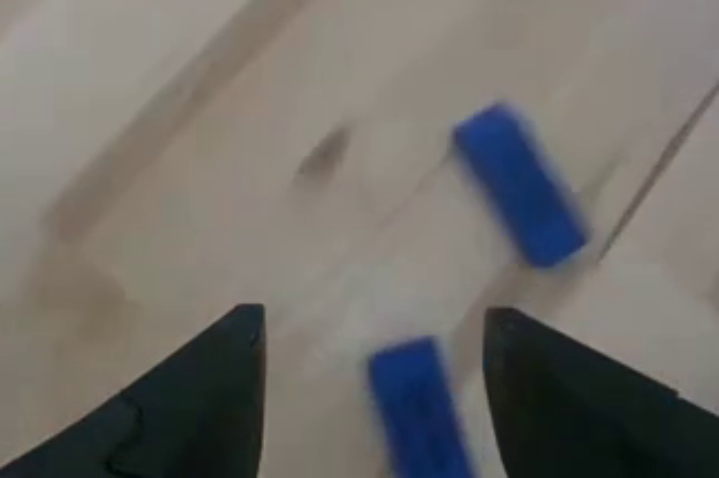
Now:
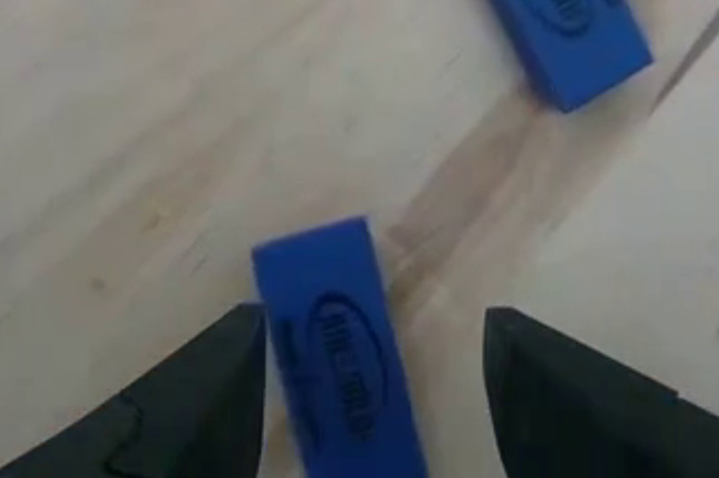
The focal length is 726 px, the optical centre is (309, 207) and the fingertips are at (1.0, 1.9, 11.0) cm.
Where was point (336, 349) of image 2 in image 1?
[422, 417]
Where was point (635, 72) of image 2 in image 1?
[581, 245]
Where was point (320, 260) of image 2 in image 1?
[406, 362]
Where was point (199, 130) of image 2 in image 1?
[331, 290]
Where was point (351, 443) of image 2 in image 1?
[432, 475]
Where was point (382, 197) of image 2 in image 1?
[440, 324]
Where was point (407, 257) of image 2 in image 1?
[457, 360]
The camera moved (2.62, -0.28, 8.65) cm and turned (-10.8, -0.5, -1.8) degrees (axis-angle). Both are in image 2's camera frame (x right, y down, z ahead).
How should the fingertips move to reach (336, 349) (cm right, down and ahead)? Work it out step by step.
Match in image 1: (422, 417)
Lens distortion: small
Without the rotation = (422, 417) rotated by (10.8, 0.5, 1.8) degrees = (420, 278)
Shift in x = 420 - 336 = 84 px
Pixels from centre = 420 - 309 = 111 px
Depth = (focal length * move right - pixels from centre * move ahead) / shift = (726 * 2.62 - 111 * 8.65) / 84 = (1902.12 - 960.15) / 84 = 941.97 / 84 = 11.2 cm
Right of the camera = (x - centre x) * depth / focal length = (336 - 309) * 11.2 / 726 = 0.4 cm
Down from the camera = (y - centre y) * depth / focal length = (349 - 207) * 11.2 / 726 = 2.2 cm
Offset = (right, down, depth) - fingertips = (0.4, 2.2, 11.2) - (1.0, 1.9, 11.0) = (-0.6, 0.3, 0.2) cm
Between the fingers? yes
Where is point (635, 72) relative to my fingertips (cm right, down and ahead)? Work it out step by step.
Match in image 1: (581, 245)
Lens distortion: too large to triangulate
Estimated depth ≈ 12.3 cm
Right of the camera = (x - centre x) * depth / focal length = (635 - 309) * 12.3 / 726 = 5.5 cm
Down from the camera = (y - centre y) * depth / focal length = (72 - 207) * 12.3 / 726 = -2.3 cm
Offset = (right, down, depth) - fingertips = (5.5, -2.3, 12.3) - (1.0, 1.9, 11.0) = (4.5, -4.2, 1.3) cm
Between the fingers? no
